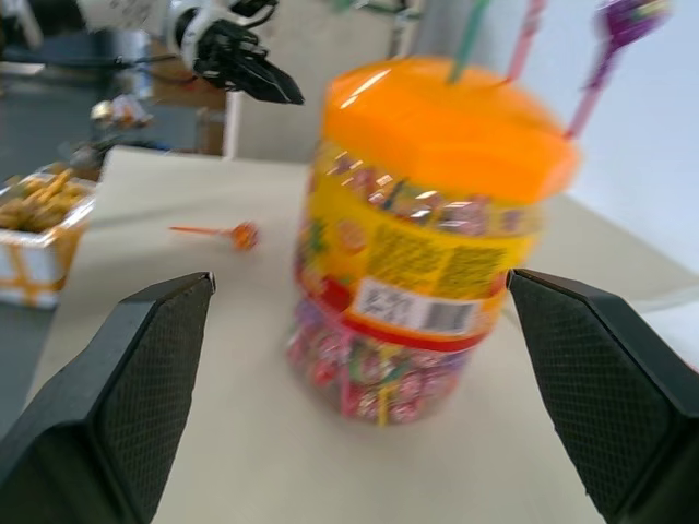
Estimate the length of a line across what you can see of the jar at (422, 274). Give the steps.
Actual size ≈ 23.3 cm
Edge pixels: (393, 423), (463, 65)
Size in pixels = √((463 - 393)² + (423 - 65)²) = 365 px
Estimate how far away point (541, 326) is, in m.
0.088
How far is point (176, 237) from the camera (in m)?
0.462
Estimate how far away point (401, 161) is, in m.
0.198
